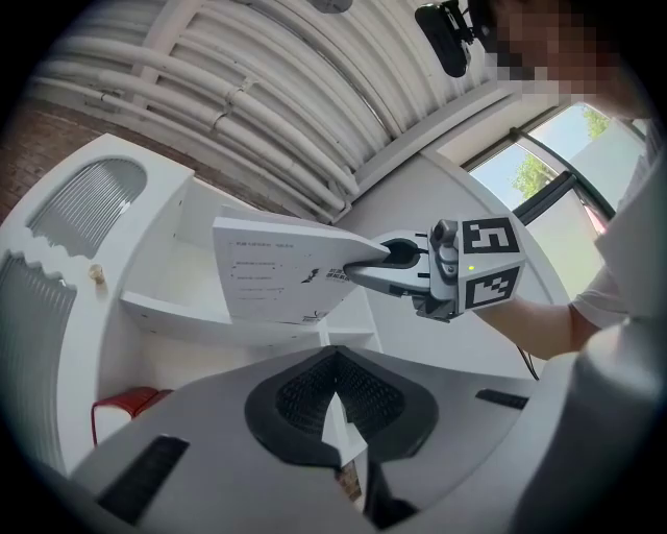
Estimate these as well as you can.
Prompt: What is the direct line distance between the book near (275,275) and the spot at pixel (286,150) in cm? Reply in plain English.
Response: Just about 121.8 cm.

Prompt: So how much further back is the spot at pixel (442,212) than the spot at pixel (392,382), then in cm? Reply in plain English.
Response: I'd say 77.1 cm.

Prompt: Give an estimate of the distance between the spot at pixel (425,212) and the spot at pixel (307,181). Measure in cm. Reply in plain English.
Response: About 78.9 cm apart.

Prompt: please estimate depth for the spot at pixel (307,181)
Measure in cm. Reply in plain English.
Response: That's 93.9 cm.

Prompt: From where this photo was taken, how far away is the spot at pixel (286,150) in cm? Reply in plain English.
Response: About 98.6 cm from the camera.

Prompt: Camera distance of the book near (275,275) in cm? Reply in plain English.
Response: 18.6 cm from the camera.

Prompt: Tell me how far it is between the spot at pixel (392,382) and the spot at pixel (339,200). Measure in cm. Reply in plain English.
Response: Somewhere around 119.0 cm.

